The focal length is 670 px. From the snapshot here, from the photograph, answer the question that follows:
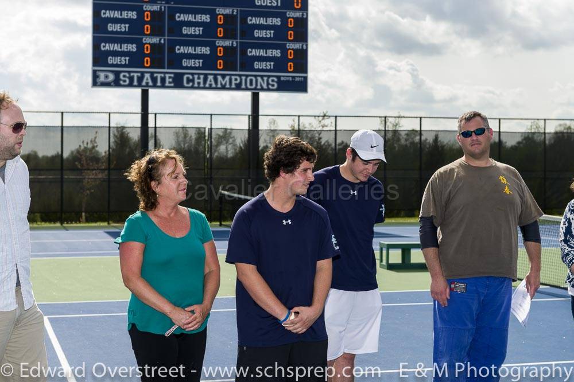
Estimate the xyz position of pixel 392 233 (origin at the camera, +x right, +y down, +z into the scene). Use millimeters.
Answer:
(3122, 1250, 20000)

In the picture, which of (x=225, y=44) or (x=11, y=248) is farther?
(x=225, y=44)

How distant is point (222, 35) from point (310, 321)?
56.4 feet

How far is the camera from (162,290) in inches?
148

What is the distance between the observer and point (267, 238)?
3.57m

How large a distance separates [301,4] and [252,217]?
57.8 feet

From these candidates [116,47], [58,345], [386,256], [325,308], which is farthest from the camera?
[116,47]

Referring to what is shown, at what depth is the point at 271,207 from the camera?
3645mm

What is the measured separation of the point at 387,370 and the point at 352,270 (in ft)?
5.43

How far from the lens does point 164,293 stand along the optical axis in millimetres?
3758

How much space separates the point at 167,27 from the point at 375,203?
16.0 meters

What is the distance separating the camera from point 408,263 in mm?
12789

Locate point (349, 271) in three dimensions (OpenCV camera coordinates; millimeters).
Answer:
(444, 570, 4770)

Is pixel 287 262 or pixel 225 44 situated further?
pixel 225 44

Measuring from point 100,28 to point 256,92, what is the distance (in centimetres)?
489

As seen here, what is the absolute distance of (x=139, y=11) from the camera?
1945 centimetres

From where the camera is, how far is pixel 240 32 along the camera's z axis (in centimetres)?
2002

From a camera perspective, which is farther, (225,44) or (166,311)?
(225,44)

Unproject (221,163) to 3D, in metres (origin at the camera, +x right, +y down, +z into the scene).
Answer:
(-2.21, -0.92, 22.86)

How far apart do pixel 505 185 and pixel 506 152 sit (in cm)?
2221

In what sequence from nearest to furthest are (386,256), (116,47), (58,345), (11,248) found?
(11,248) → (58,345) → (386,256) → (116,47)

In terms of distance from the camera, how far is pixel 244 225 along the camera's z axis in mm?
3586

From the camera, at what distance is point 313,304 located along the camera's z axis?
12.1 feet
